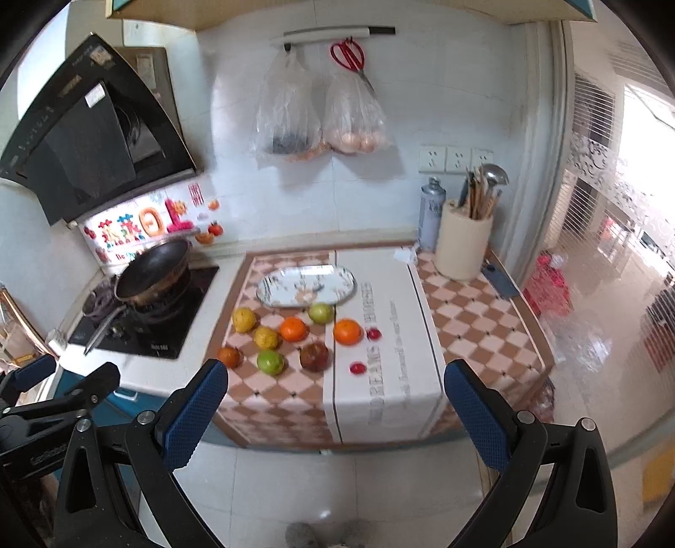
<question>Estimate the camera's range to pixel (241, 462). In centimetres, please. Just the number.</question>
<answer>100.2</answer>
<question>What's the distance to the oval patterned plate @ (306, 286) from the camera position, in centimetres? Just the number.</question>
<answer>74.4</answer>
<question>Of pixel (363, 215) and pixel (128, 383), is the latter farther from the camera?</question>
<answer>no</answer>
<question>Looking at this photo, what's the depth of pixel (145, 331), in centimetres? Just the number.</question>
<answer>66.0</answer>
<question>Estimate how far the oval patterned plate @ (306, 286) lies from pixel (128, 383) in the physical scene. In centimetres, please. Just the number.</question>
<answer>61.1</answer>
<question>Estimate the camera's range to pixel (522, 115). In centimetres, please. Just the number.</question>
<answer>53.4</answer>
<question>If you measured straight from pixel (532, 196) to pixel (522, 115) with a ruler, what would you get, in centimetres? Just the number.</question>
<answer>28.2</answer>
